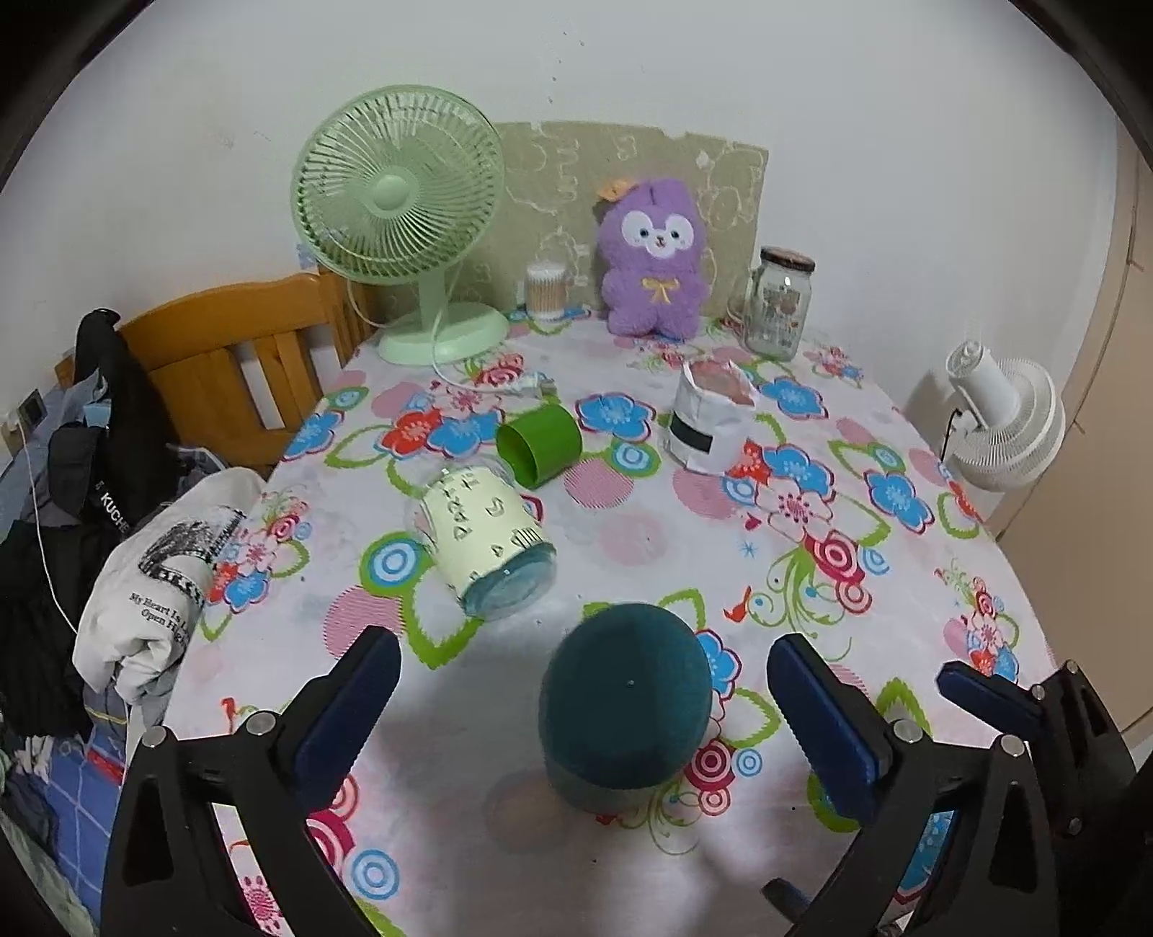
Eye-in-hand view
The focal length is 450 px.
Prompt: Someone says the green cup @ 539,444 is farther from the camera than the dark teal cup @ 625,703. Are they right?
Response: yes

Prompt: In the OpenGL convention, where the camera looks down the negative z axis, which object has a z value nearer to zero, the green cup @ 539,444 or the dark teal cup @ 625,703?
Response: the dark teal cup

